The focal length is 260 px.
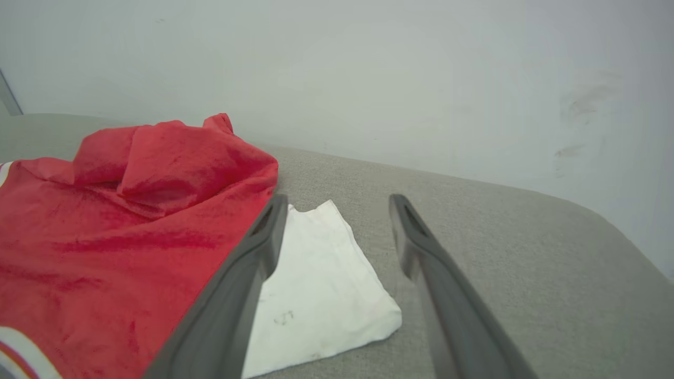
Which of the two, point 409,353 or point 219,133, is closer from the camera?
point 409,353

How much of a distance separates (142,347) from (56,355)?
5.1cm

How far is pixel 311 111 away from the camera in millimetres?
551

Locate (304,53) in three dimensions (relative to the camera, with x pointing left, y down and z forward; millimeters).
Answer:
(60, -258, 495)

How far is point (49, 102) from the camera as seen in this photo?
0.701 meters

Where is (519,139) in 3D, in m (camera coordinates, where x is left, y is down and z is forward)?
(-0.358, -0.092, 0.491)

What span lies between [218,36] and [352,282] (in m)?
0.551

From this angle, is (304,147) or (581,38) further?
(304,147)

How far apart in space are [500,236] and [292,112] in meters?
0.451

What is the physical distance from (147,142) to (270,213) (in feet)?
0.627

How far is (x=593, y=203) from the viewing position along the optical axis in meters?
0.519

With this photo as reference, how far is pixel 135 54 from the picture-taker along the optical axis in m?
0.567

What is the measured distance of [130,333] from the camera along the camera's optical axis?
154 millimetres

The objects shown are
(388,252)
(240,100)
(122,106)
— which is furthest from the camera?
(122,106)

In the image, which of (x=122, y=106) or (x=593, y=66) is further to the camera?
(x=122, y=106)

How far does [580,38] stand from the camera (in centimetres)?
39.1

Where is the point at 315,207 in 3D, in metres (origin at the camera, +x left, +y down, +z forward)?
(0.022, 0.023, 0.281)

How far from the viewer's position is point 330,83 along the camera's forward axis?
514mm

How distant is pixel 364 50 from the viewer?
0.472 metres

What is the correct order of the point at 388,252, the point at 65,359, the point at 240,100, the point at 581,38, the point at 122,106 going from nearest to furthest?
the point at 65,359, the point at 388,252, the point at 581,38, the point at 240,100, the point at 122,106

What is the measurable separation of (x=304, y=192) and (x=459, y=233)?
0.177 meters

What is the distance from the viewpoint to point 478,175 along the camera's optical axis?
1.789 ft

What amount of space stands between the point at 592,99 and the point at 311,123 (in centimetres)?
52.2
